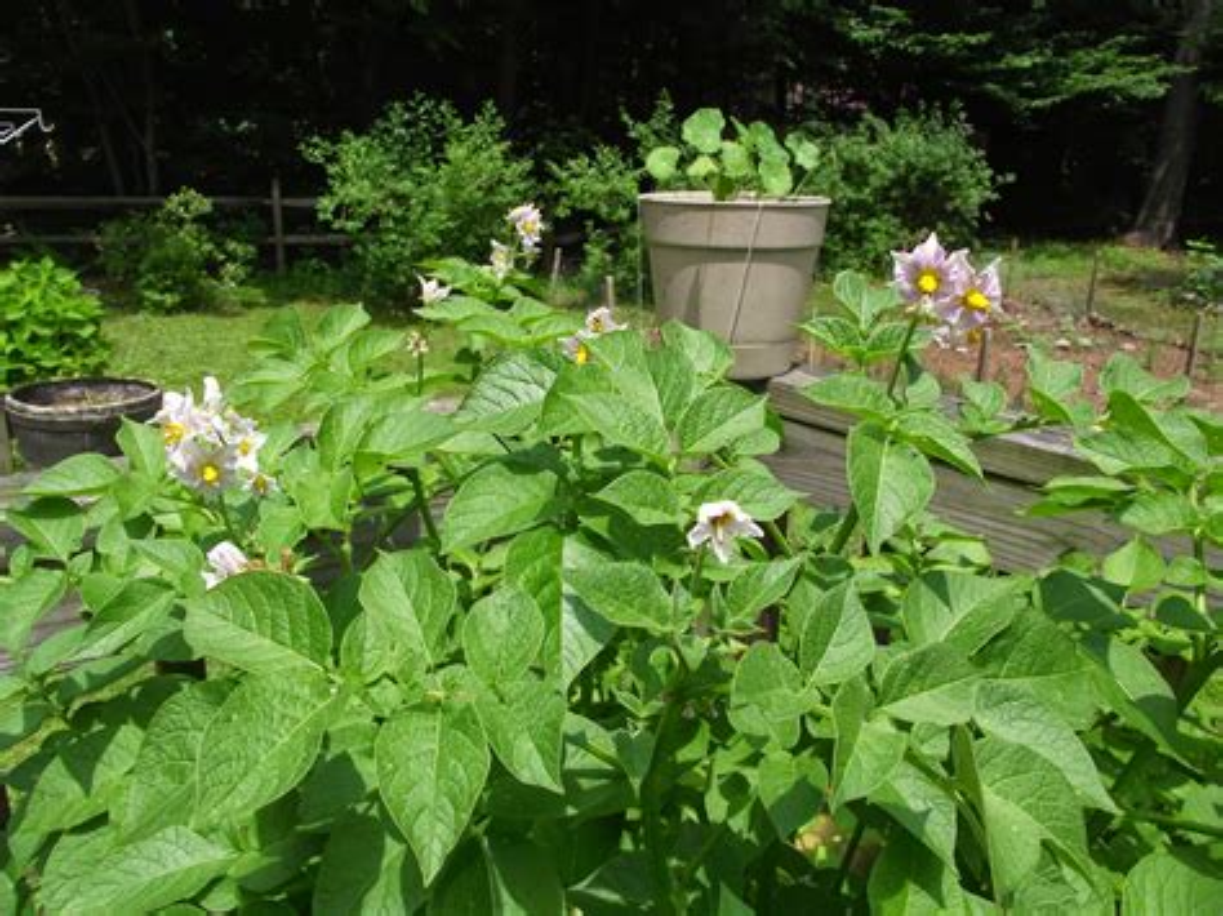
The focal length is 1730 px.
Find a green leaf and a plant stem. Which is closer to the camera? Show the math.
Green leaf: pixel (432, 777), depth: about 97.7 cm
Plant stem: pixel (891, 393), depth: about 122.4 cm
Comparison: 97.7 < 122.4
Closer to the camera: green leaf
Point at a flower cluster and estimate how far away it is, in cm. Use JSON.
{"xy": [212, 442], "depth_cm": 124.7}
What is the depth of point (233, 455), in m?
1.265
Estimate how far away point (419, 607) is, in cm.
106.5
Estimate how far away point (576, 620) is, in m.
1.098
